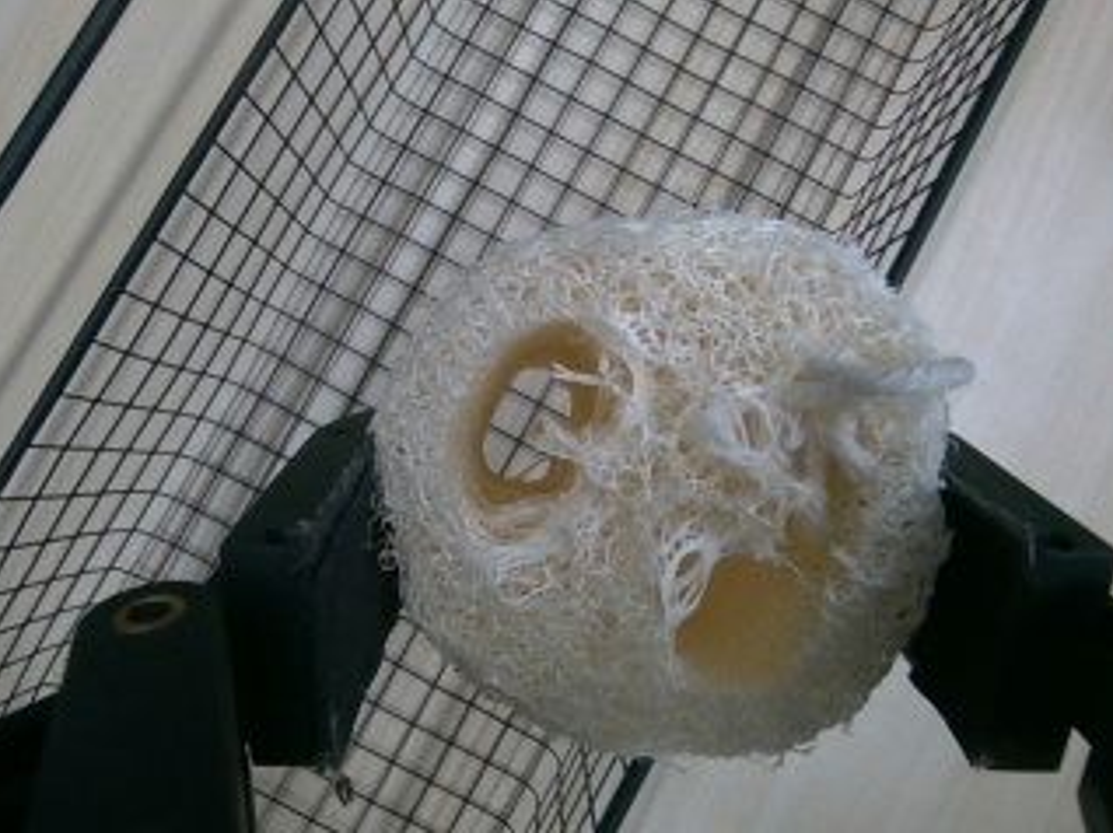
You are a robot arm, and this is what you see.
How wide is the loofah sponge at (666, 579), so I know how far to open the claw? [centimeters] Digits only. 5.9
